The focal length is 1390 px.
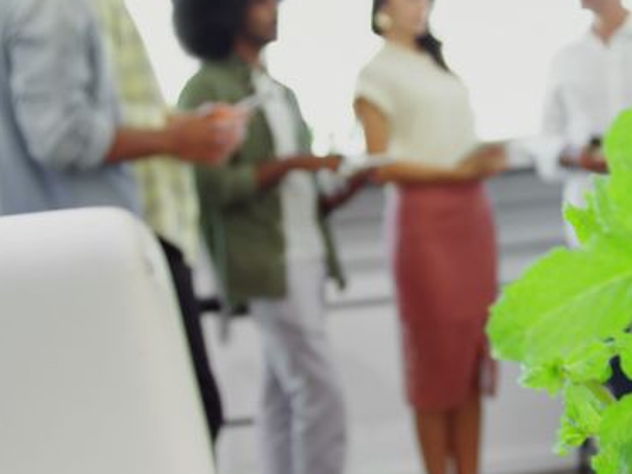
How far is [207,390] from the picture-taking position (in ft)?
7.69

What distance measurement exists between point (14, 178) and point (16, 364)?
6.52 ft

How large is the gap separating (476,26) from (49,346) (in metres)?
4.03

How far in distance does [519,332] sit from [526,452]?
3.97 meters

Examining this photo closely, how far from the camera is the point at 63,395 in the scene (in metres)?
0.47

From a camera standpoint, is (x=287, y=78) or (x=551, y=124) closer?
(x=551, y=124)

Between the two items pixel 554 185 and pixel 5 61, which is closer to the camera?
pixel 5 61

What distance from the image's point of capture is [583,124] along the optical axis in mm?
3405

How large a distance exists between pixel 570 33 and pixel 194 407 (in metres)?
4.08

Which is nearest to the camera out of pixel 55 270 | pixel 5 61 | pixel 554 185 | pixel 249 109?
pixel 55 270

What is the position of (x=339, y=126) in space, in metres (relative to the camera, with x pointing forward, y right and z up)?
(4.43, 0.08, 0.35)

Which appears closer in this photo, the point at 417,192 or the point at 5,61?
the point at 5,61

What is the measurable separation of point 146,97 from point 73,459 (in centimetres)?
231

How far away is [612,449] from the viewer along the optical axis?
0.38 meters

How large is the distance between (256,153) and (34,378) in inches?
106

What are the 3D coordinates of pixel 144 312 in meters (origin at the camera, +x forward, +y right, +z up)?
(0.46, -0.06, -0.02)

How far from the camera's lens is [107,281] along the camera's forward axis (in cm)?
46

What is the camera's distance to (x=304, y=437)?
3.23m

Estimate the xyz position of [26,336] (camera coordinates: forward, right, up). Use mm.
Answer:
(468, -93, -32)

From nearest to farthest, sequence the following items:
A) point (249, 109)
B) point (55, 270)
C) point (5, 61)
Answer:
1. point (55, 270)
2. point (5, 61)
3. point (249, 109)

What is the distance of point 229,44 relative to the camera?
3.18 metres

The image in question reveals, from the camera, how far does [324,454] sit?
3234 mm

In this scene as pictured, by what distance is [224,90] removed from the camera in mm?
3124
